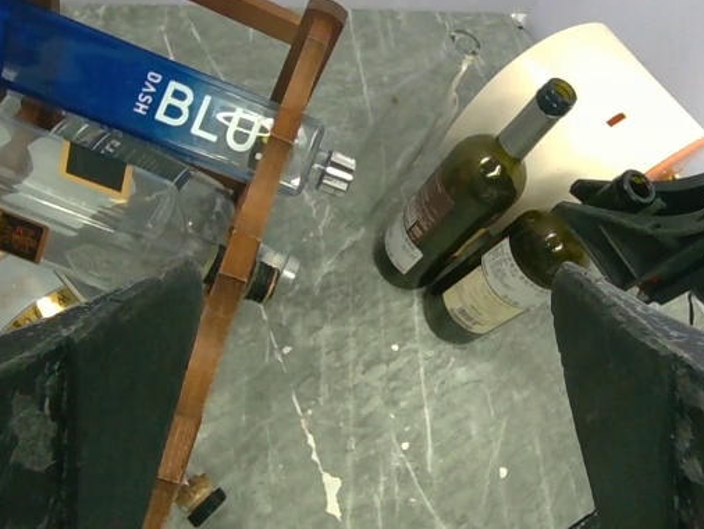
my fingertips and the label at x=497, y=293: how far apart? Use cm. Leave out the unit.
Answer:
41.9
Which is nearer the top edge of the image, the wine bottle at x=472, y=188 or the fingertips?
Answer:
the wine bottle at x=472, y=188
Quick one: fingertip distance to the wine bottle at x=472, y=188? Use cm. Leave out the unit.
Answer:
37.1
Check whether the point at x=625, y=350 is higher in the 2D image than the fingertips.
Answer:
no
